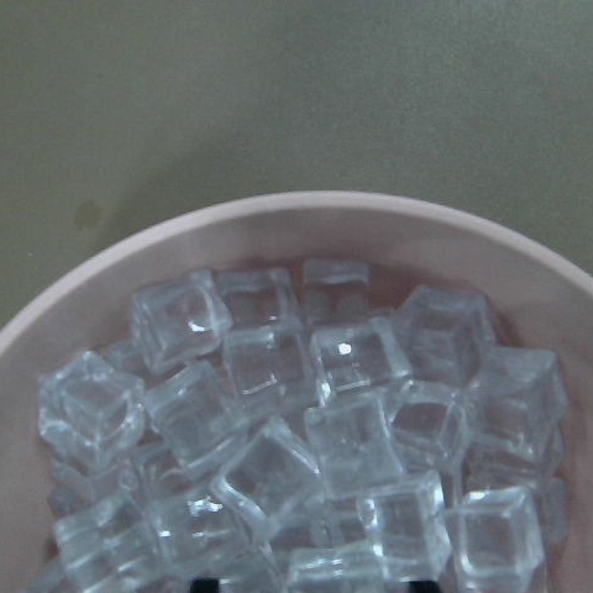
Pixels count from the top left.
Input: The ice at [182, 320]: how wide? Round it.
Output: 3 cm
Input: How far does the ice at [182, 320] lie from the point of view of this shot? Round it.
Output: 17 cm
